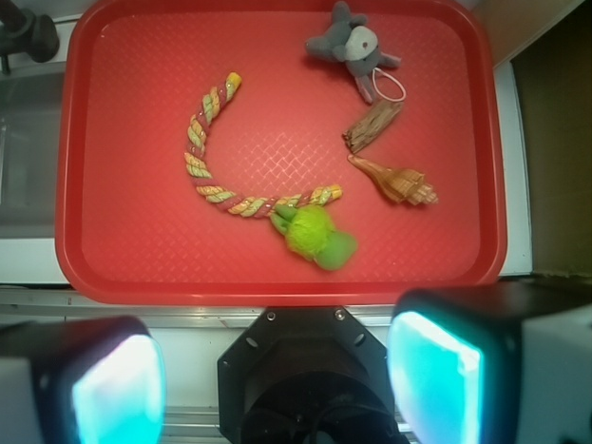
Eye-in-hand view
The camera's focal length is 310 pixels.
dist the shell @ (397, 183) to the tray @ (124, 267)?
25.8 centimeters
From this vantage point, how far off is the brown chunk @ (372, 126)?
28.4 centimeters
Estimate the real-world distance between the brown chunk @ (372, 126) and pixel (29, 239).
34.3 centimeters
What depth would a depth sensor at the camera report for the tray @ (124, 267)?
28.0 centimeters
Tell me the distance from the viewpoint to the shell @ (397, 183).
27.4 centimeters
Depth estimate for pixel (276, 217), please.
26.8 centimeters
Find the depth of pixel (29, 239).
27.7 centimeters
